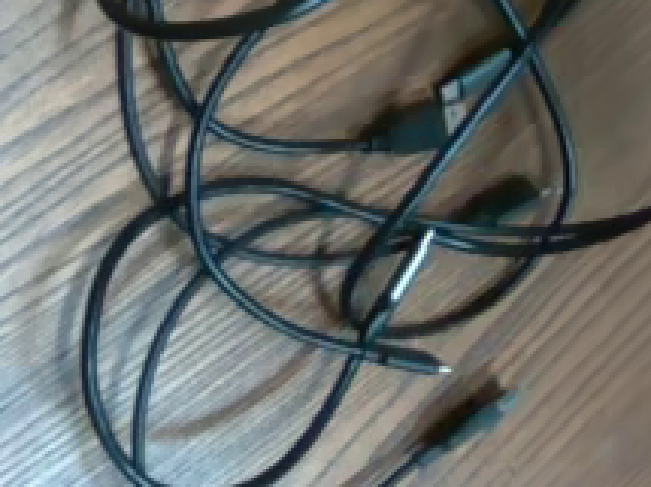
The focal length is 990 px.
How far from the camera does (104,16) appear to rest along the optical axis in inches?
11.34

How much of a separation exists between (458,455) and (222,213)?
14.7 cm

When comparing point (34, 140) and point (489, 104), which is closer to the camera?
point (34, 140)

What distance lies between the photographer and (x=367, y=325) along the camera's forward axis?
357 millimetres

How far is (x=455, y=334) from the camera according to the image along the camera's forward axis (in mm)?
389

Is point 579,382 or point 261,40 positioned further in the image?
point 579,382

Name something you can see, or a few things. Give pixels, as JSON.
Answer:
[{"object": "cables", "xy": [373, 143]}]

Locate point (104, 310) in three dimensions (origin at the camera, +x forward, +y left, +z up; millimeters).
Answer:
(305, 70, -21)

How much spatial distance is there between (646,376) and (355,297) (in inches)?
6.17

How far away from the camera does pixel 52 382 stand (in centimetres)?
30.1

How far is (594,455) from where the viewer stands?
44.3cm

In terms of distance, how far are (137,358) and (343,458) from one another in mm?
95

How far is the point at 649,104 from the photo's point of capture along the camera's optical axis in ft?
1.382

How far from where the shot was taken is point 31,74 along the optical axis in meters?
0.279

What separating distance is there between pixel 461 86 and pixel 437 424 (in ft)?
0.422

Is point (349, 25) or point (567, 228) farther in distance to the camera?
point (567, 228)

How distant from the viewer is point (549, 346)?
0.417 m

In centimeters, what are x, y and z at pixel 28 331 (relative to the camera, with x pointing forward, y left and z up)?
(29.3, 9.1, -2.7)
